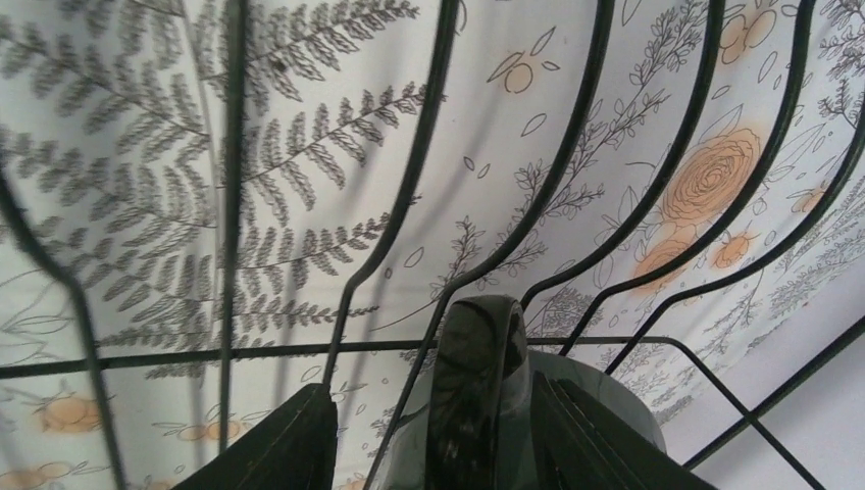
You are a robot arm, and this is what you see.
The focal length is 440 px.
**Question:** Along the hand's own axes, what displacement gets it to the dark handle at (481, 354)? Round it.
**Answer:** Shift 1 centimeter to the right, 1 centimeter up and 0 centimeters forward.

